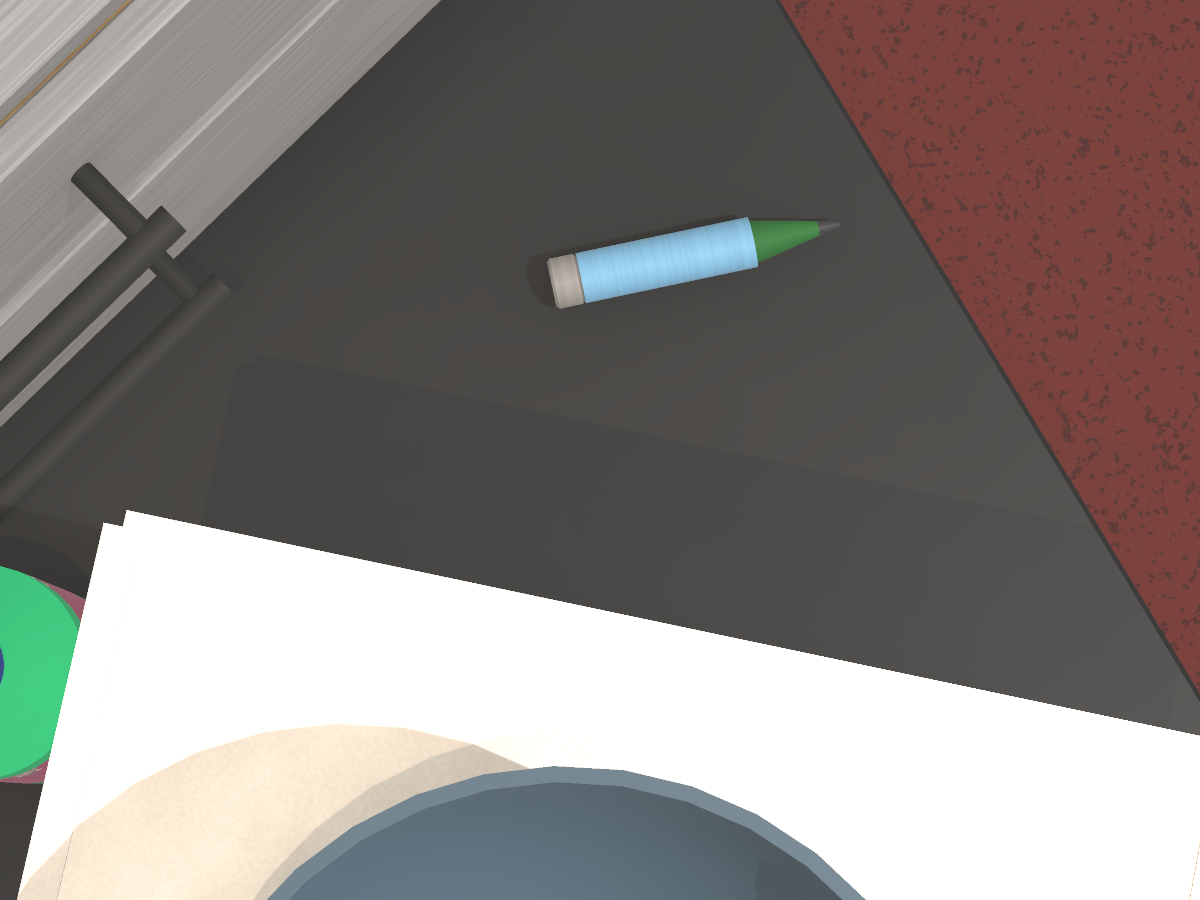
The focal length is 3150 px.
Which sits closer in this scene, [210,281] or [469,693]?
[469,693]

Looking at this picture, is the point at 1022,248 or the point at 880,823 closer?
the point at 880,823

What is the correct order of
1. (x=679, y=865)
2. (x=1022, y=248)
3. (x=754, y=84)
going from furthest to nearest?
(x=1022, y=248) > (x=754, y=84) > (x=679, y=865)

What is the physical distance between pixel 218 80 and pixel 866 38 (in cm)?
87.4

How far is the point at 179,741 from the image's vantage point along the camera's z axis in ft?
2.09

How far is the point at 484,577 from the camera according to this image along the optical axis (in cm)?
111.0

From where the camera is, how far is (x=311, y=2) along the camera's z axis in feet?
3.27

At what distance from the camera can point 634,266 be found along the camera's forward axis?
110.5 cm

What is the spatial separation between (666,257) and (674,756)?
48.8 centimetres

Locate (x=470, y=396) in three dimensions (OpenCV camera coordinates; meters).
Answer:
(-0.046, -0.019, 1.118)

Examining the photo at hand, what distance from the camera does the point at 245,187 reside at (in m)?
1.11

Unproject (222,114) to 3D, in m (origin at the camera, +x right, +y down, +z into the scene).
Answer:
(-0.122, -0.108, 1.016)

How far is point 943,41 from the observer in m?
1.80

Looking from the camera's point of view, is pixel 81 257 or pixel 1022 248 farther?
pixel 1022 248

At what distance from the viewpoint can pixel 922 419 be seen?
1116mm

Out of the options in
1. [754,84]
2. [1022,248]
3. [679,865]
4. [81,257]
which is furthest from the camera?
[1022,248]

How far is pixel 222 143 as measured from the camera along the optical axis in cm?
104.4

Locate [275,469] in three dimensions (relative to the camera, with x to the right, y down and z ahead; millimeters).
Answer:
(-115, 7, 1116)

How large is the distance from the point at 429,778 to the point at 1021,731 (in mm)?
120

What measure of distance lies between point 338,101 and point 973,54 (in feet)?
2.45

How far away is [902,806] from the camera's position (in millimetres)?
633

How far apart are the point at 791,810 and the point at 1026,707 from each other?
52mm

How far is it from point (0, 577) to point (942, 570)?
1.081 feet
